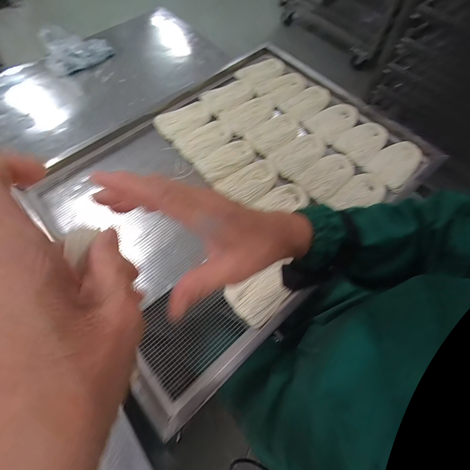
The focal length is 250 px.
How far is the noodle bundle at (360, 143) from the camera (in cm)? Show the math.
Edges: (344, 154), (381, 126)
Real size ≈ 11.5 cm
Apparent size = √((381 − 344)² + (154 − 126)²) = 46 px
Depth = focal length × real size ÷ apparent size = 250 × 11.5 ÷ 46 = 62.5 cm
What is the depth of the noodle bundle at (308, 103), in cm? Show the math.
Edges: (288, 114), (328, 90)
Real size ≈ 12.3 cm
Apparent size = √((328 − 288)² + (114 − 90)²) = 47 px
Depth = focal length × real size ÷ apparent size = 250 × 12.3 ÷ 47 = 65.4 cm
